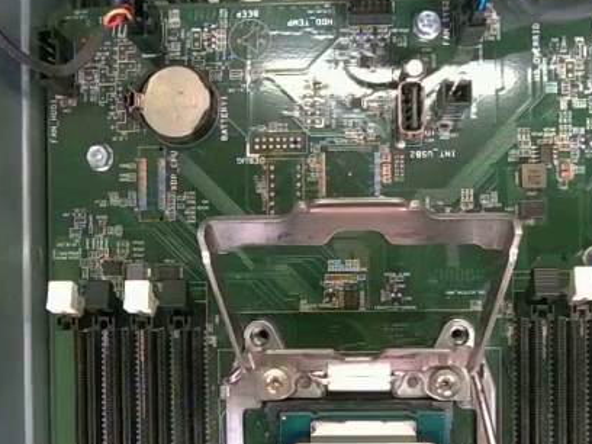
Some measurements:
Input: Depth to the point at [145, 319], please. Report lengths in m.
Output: 0.157
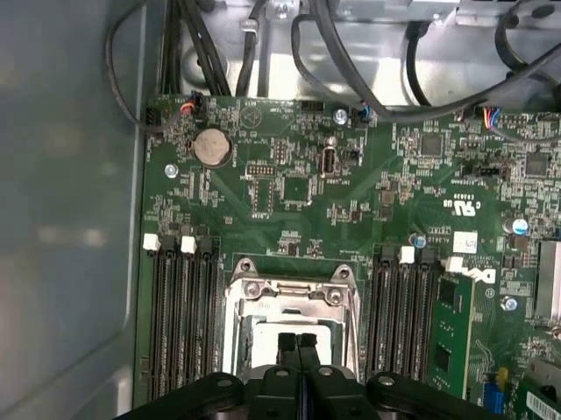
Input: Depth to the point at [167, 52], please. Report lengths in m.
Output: 0.212
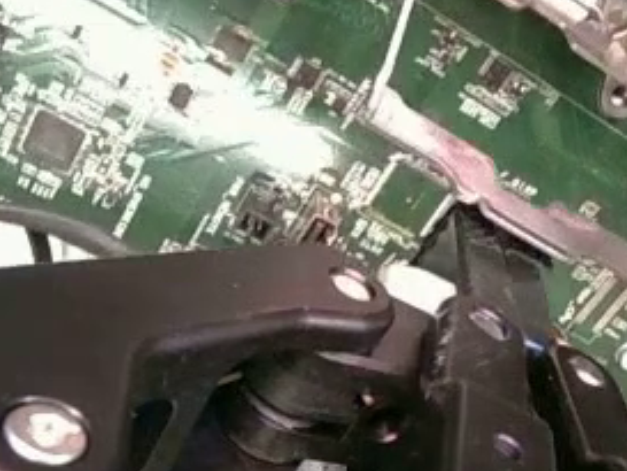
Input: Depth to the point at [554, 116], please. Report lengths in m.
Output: 0.199
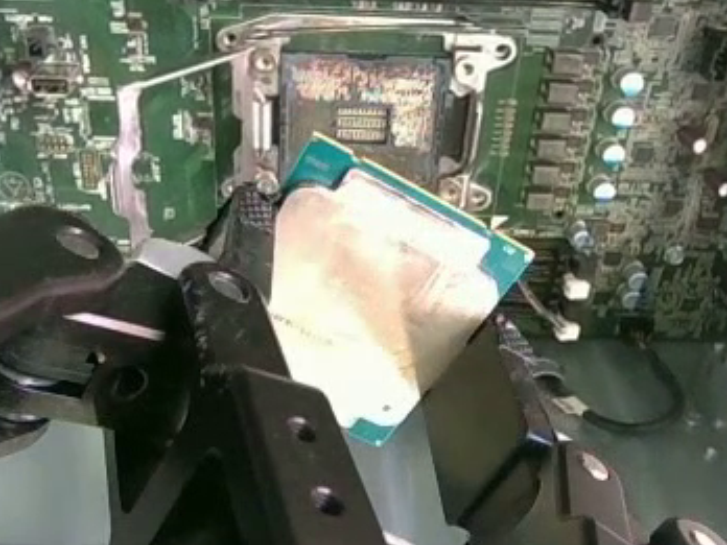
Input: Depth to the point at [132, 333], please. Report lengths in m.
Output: 0.105
